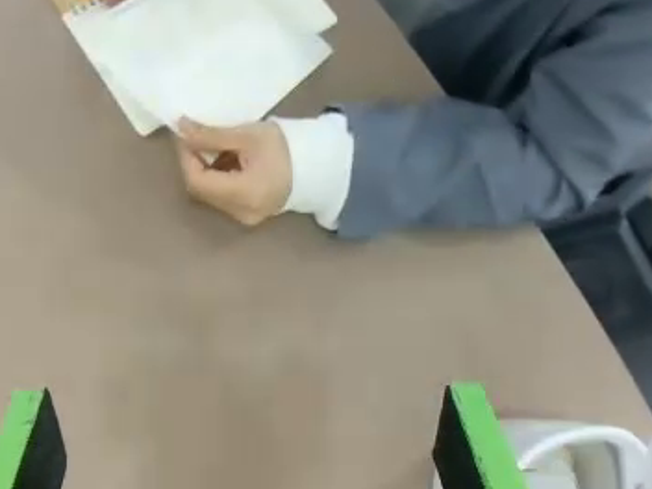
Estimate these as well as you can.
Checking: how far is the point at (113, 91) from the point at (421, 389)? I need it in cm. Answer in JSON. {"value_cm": 35.9}
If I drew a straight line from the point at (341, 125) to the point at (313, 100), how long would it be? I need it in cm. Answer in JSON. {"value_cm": 8.8}
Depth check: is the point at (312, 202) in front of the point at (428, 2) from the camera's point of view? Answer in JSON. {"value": true}
